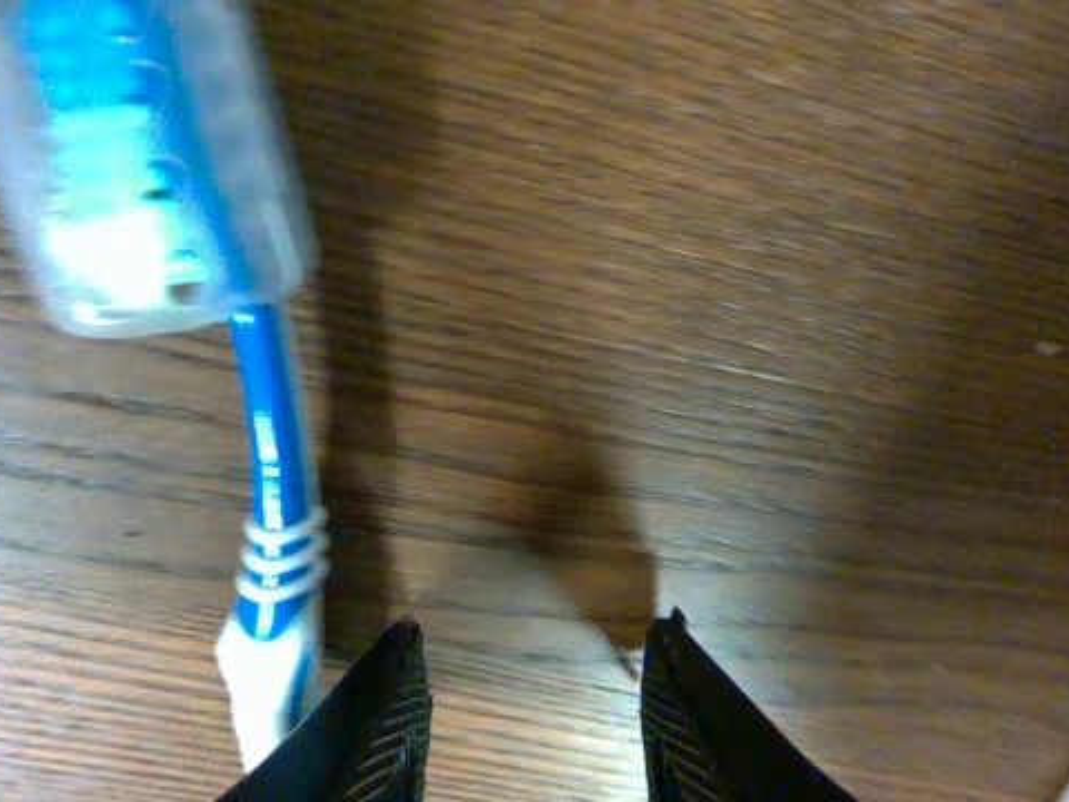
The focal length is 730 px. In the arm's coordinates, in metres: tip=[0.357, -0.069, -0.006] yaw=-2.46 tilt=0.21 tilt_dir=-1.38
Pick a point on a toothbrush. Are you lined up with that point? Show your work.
Toothbrush: pixel (116, 90)
Spot straight below the gripper: (530, 638)
Gap right in the picture ≈ -0.036 m
Gap up in the picture ≈ 0.067 m
Picture right, in the arm's axes = (cos(yaw), sin(yaw)) = (cos(-2.46), sin(-2.46)) = (-0.777, -0.630)
Picture up, in the arm's axes = (-sin(yaw), cos(yaw)) = (0.630, -0.777)
Move = gap right × picture right + gap up × picture up = -0.036 × (-0.777, -0.630) + 0.067 × (0.630, -0.777) = (0.070, -0.029) m
Target = tip + move = (0.357, -0.069) + (0.070, -0.029) = (0.427, -0.098) m
Distance to move = √(0.070² + (-0.029)²) = 0.076 m
Lined up (within 0.02 m)? 0.076 ≥ 0.02, so no
